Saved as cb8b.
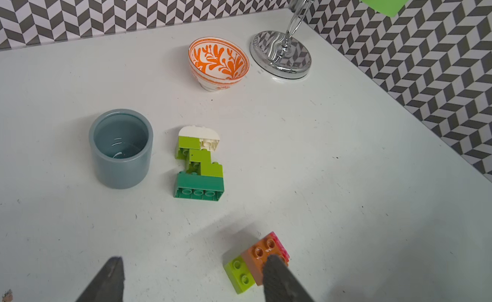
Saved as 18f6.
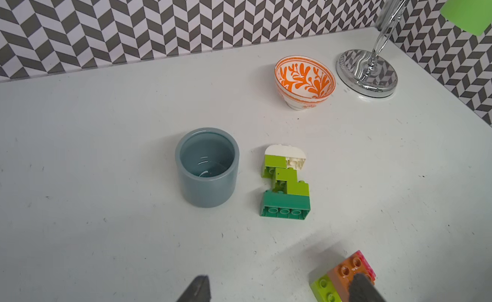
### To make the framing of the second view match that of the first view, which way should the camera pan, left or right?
right

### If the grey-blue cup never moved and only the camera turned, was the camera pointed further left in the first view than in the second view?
no

